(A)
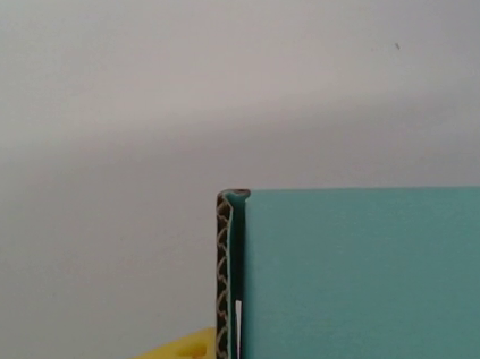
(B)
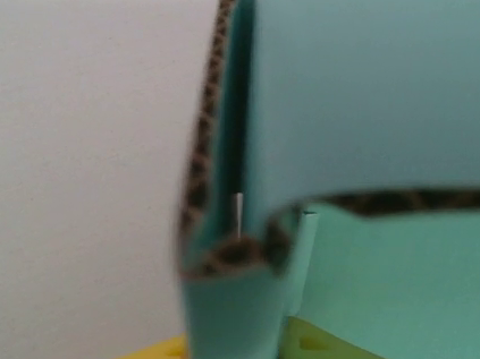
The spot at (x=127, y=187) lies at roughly 11.7 cm from the camera.
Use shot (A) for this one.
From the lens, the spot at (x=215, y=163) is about 17.0 cm away.
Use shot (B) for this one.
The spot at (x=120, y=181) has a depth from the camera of 11.6 cm.
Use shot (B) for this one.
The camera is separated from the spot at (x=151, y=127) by 12.4 cm.
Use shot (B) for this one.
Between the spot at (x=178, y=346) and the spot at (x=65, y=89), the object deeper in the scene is the spot at (x=65, y=89).
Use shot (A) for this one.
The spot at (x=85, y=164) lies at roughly 15.5 cm from the camera.
